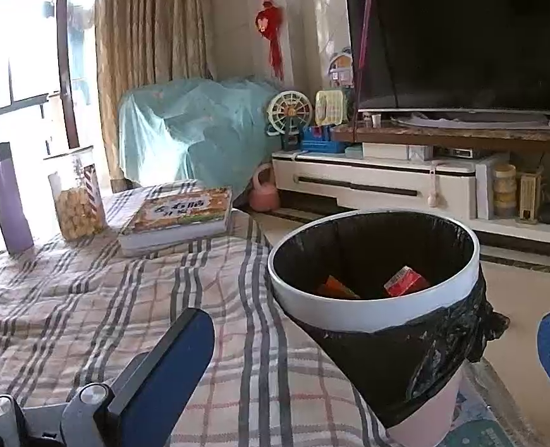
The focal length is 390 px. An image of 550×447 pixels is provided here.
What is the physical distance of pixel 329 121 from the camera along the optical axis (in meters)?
1.936

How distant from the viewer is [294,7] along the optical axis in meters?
2.091

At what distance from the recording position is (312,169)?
6.299ft

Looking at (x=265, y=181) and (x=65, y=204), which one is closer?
(x=65, y=204)

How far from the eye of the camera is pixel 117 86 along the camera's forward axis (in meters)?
2.469

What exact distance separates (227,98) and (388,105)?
99.6 centimetres

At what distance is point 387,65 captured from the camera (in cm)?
160.0

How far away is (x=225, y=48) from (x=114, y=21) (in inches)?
35.99

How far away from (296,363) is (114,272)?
29.2 cm

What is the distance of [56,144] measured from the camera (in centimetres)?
357.2

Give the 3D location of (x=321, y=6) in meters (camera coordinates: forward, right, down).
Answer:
(2.004, 0.213, -1.251)

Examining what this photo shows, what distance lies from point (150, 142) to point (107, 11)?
1.057 m

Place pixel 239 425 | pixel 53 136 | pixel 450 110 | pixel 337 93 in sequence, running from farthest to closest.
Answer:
1. pixel 53 136
2. pixel 337 93
3. pixel 450 110
4. pixel 239 425

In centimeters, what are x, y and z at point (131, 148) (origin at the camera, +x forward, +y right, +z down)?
(241.6, -96.6, -46.2)

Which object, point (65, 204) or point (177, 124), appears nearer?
point (65, 204)

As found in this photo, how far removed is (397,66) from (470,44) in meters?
0.368

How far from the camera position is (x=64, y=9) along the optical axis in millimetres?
2215

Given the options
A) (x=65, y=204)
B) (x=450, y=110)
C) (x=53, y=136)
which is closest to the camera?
(x=65, y=204)

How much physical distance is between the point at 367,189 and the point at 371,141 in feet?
0.704

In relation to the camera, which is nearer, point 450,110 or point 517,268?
point 517,268

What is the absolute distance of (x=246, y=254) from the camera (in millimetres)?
436

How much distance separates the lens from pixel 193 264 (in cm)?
43.7

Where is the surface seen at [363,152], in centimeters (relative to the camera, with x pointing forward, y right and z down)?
(169.5, 39.1, -32.1)
